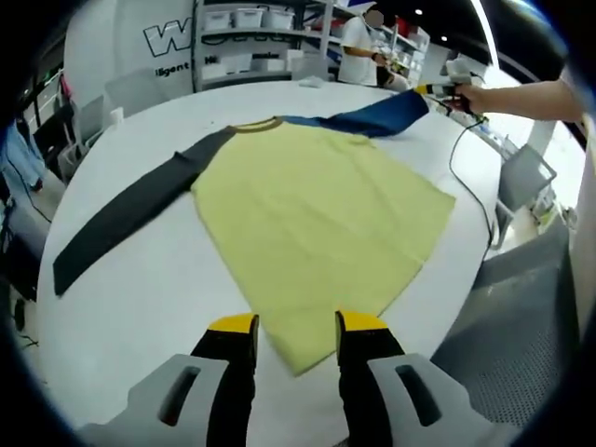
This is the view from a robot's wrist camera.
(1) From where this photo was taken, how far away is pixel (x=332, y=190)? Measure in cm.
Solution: 26 centimetres.
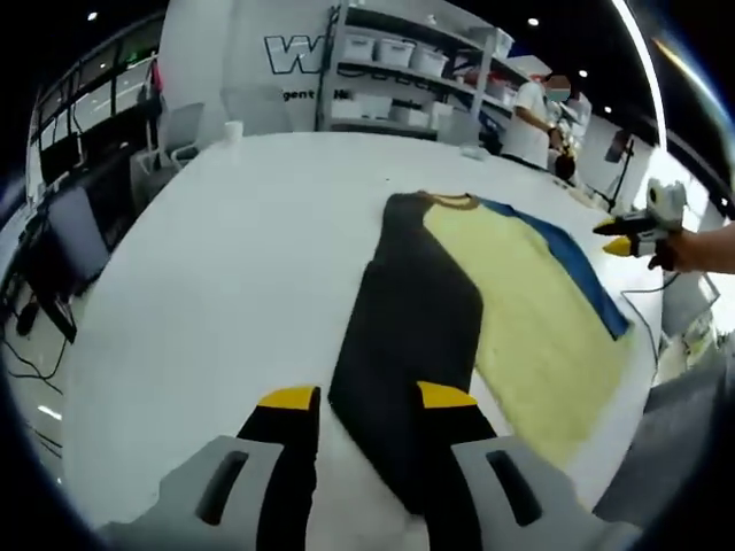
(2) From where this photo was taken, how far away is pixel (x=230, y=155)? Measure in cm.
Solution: 53 centimetres.
